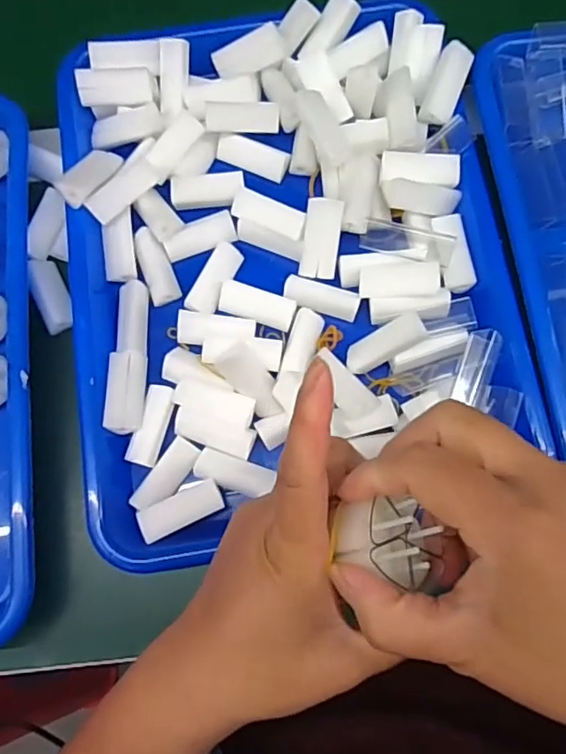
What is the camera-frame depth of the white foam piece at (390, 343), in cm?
31.6
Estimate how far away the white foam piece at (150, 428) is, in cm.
31.9
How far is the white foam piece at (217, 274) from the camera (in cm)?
34.5
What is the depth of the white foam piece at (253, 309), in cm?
34.1
